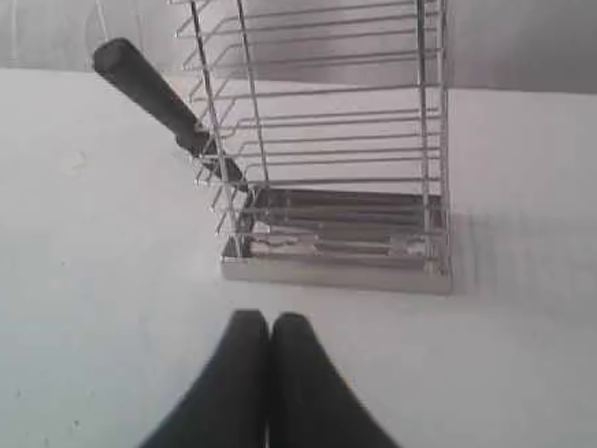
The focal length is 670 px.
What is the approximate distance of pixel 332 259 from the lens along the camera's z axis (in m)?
0.447

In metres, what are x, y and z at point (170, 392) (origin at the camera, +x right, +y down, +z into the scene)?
(-0.069, 0.090, 0.367)

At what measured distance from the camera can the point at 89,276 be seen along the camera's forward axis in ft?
1.521

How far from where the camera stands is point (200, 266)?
0.463 m

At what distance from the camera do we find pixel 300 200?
0.492 meters

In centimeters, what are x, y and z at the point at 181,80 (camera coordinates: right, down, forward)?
(-14.1, -17.4, 80.0)

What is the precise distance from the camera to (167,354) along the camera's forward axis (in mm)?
392

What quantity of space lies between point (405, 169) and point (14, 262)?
1.027 ft

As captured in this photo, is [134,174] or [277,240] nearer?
[277,240]

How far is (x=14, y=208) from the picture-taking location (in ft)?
1.814

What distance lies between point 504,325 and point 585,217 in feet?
0.431

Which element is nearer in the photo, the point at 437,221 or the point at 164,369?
the point at 164,369

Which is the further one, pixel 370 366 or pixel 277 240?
pixel 277 240

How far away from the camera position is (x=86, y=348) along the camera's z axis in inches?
15.83

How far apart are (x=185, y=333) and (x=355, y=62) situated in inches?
17.07

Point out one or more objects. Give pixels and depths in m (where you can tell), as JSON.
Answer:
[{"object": "knife handle", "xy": [149, 92], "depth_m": 0.369}, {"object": "holder", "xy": [318, 89]}]

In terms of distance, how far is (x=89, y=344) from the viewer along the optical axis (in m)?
0.404

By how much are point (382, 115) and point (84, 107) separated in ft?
1.092
